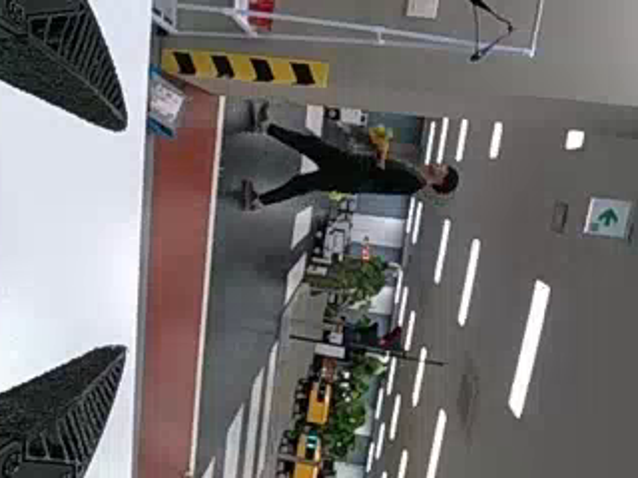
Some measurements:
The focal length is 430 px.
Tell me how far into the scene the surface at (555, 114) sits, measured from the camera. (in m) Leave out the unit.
2.11
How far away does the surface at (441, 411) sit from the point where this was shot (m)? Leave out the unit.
6.70
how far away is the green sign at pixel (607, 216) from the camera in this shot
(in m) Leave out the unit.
2.71
